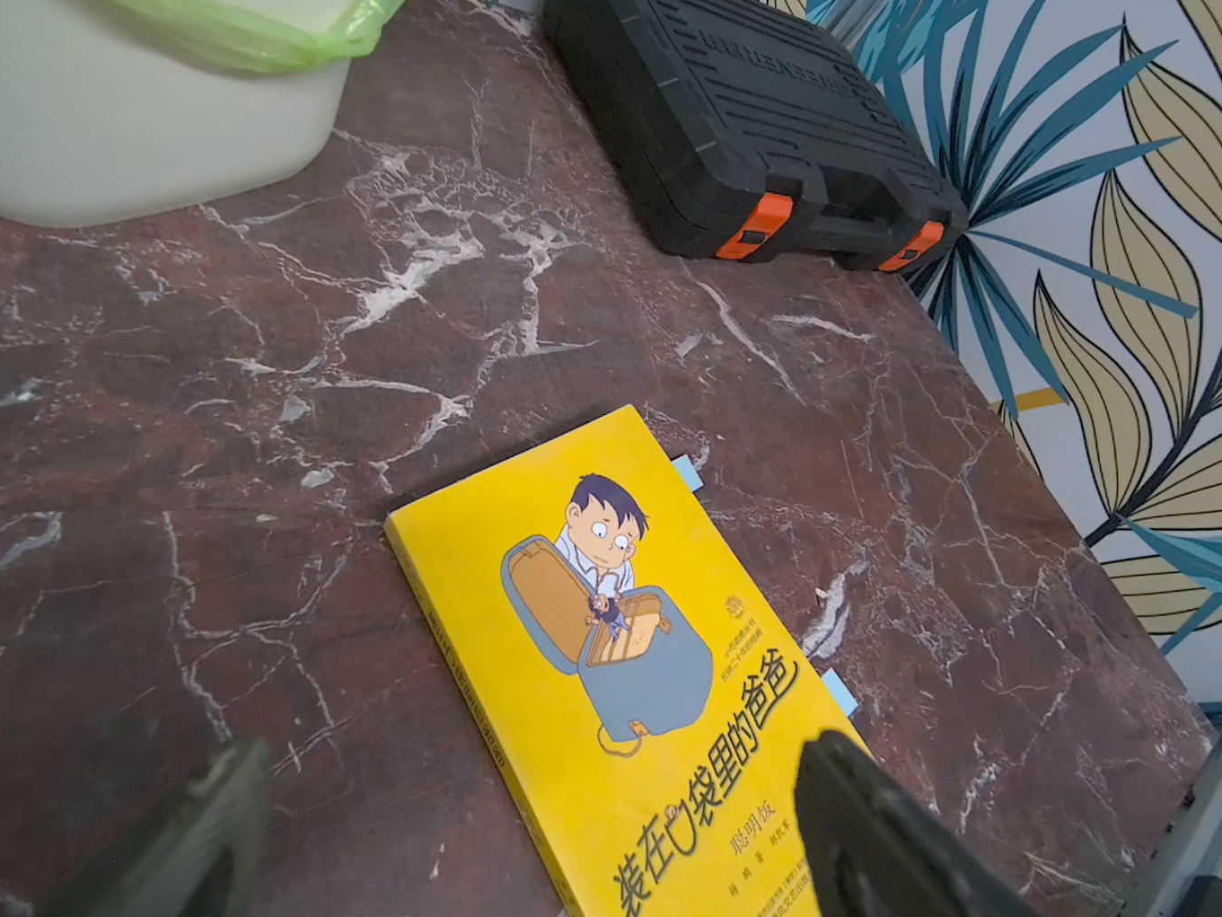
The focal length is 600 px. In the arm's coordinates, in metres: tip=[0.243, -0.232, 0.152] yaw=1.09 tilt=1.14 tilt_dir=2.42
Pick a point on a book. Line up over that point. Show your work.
Book: at (645, 692)
Where the gripper would land: (333, 819)
Gap right in the picture ≈ 0.116 m
Gap up in the picture ≈ 0.044 m
Picture right, in the arm's axes = (cos(yaw), sin(yaw)) = (cos(1.09), sin(1.09)) = (0.462, 0.887)
Picture up, in the arm's axes = (-sin(yaw), cos(yaw)) = (-0.887, 0.462)
Move = gap right × picture right + gap up × picture up = 0.116 × (0.462, 0.887) + 0.044 × (-0.887, 0.462) = (0.015, 0.123) m
Goal = tip + move = (0.243, -0.232) + (0.015, 0.123) = (0.258, -0.109) m
Length of the move = √(0.015² + 0.123²) = 0.124 m
Lined up already (within 0.02 m)? 0.124 ≥ 0.02, so no
